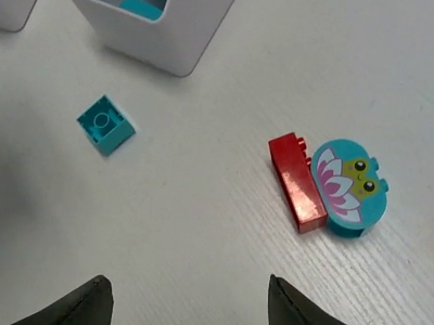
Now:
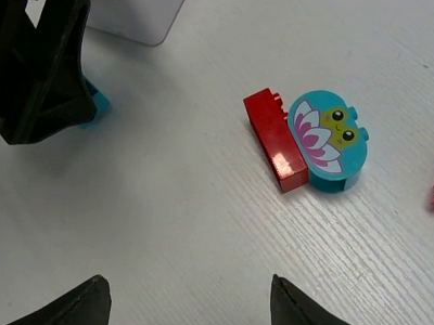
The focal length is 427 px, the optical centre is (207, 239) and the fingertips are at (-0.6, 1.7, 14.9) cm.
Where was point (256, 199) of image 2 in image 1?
[273, 238]
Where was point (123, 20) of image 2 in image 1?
[152, 49]
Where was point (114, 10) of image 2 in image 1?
[145, 39]
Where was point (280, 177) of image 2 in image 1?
[300, 221]
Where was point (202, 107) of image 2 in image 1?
[225, 142]
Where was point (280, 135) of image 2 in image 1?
[302, 179]
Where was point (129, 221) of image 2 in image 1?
[145, 247]
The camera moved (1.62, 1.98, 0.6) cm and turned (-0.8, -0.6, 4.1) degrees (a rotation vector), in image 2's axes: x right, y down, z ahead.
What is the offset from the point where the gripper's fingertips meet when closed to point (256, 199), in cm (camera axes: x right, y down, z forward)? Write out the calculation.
Same point in image 1: (273, 238)
Lens distortion: small
Corrected for the turn = (273, 238) rotated by (0.8, 0.6, -4.1) degrees = (277, 227)
Shift in y = 227 - 199 = 28 px
Pixels from centre = 227 - 239 = -12 px
Depth = (focal length × move down - pixels from centre × move ahead) / shift = (427 × 1.98 - (-12) × 0.6) / 28 = (845.46 - (-7.2)) / 28 = 852.66 / 28 = 30.5 cm
Right of the camera = (x - centre x) × depth / focal length = (256 - 207) × 30.5 / 427 = 3.5 cm
Down from the camera = (y - centre y) × depth / focal length = (199 - 239) × 30.5 / 427 = -2.9 cm
From the fingertips = (right, down, depth) - fingertips = (3.5, -2.9, 30.5) - (-0.6, 1.7, 14.9) = (4.1, -4.6, 15.6) cm
Between the fingers? no
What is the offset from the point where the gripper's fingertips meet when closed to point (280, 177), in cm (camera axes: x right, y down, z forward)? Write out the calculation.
Same point in image 1: (300, 221)
Lens distortion: small
Corrected for the turn = (300, 221) rotated by (0.8, 0.6, -4.1) degrees = (303, 208)
Shift in y = 208 - 177 = 31 px
Pixels from centre = 208 - 239 = -31 px
Depth = (focal length × move down - pixels from centre × move ahead) / shift = (427 × 1.98 - (-31) × 0.6) / 31 = (845.46 - (-18.6)) / 31 = 864.06 / 31 = 27.9 cm
Right of the camera = (x - centre x) × depth / focal length = (280 - 207) × 27.9 / 427 = 4.8 cm
Down from the camera = (y - centre y) × depth / focal length = (177 - 239) × 27.9 / 427 = -4.1 cm
From the fingertips = (right, down, depth) - fingertips = (4.8, -4.1, 27.9) - (-0.6, 1.7, 14.9) = (5.4, -5.8, 13.0) cm
Between the fingers? no
